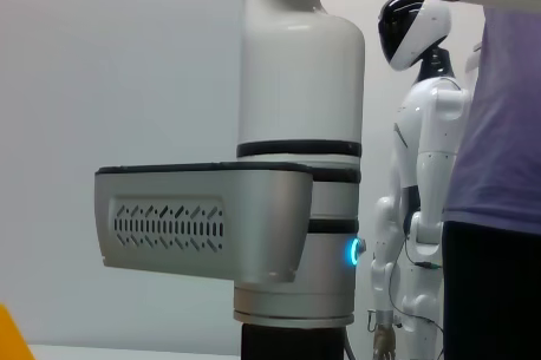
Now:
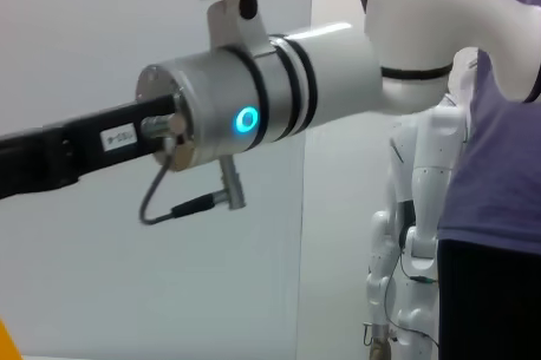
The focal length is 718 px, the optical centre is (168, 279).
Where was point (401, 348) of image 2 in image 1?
[405, 335]
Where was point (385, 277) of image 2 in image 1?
[389, 263]
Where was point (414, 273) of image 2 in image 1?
[418, 259]
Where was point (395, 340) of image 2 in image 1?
[399, 326]
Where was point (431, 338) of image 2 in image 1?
[436, 323]
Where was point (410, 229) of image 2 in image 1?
[415, 215]
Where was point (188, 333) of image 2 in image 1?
[193, 320]
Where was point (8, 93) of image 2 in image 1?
[10, 80]
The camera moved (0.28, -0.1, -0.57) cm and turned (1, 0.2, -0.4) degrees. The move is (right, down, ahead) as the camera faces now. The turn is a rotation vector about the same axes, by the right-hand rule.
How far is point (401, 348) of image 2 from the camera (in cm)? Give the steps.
In image 1: (405, 335)
Lens distortion: small
Corrected for the turn = (405, 335) rotated by (-1, -0.2, 0.4) degrees = (402, 349)
Disparity in x = 402 - 401 = 1 px, too small to triangulate
Depth by eye ≈ 199.8 cm
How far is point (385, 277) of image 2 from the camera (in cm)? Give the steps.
In image 1: (389, 263)
Lens distortion: small
Corrected for the turn = (389, 263) rotated by (-1, -0.2, 0.4) degrees = (386, 277)
Disparity in x = 386 - 385 = 1 px, too small to triangulate
Depth by eye ≈ 223.8 cm
